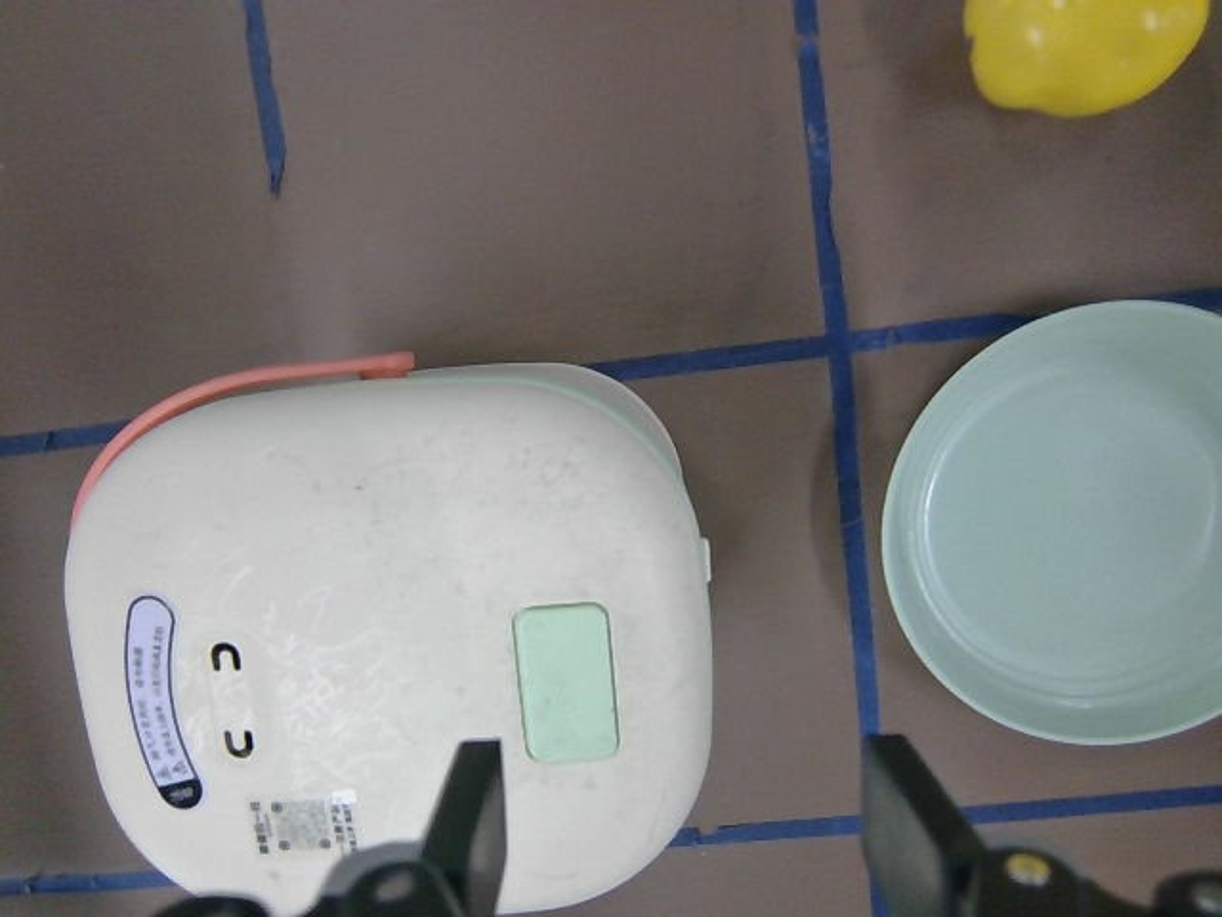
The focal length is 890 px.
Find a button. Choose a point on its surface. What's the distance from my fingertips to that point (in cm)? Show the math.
Where the fingertips would meet: pixel (680, 778), depth ≈ 16.0 cm
Button: pixel (566, 681), depth ≈ 24.1 cm
Forward = object depth - fingertip depth = 24.1 - 16.0 = 8.1 cm
Right of the fingertips ≈ -2.5 cm
Down from the fingertips ≈ 0.3 cm
Distance = √(forward² + right² + down²) = √(8.1² + (-2.5)² + 0.3²) = 8.5 cm
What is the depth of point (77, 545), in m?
0.249
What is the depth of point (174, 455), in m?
0.243
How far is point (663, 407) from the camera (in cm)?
41.4
